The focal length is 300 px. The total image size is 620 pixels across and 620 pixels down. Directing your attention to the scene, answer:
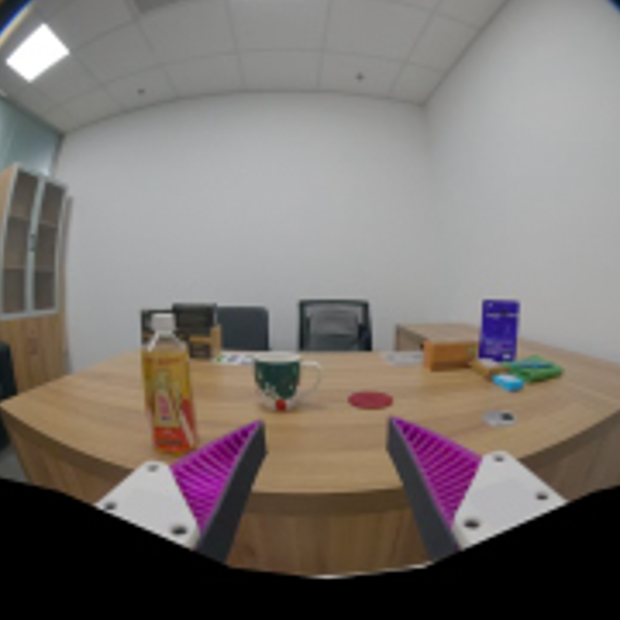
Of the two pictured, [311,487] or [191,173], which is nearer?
[311,487]

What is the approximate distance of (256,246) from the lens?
1.994m

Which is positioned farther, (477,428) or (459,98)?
(459,98)

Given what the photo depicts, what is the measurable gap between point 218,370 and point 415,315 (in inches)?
66.26

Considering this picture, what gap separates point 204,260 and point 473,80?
7.001 feet

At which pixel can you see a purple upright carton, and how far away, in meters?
(501, 328), 0.745 meters

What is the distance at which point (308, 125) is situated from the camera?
1933 millimetres

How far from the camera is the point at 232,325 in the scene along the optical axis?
6.057ft

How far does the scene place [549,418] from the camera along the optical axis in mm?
370

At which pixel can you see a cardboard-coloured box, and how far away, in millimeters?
(452, 349), 752 millimeters

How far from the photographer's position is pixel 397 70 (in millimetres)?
1543

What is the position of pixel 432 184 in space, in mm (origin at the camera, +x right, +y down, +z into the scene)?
(923, -963, 2023)

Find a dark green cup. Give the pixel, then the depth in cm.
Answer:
(277, 380), 50.5 cm

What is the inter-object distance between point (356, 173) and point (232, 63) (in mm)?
1254

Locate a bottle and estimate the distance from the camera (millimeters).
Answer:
(170, 387), 341 millimeters

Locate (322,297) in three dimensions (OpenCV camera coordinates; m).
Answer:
(0.081, -0.082, 2.054)

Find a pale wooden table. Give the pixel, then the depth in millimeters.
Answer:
(322, 446), 387 millimeters

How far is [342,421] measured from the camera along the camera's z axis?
469mm

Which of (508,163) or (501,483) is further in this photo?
(508,163)

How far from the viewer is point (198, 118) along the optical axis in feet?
6.118

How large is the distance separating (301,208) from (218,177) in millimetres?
646

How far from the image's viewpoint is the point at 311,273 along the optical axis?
2036 mm
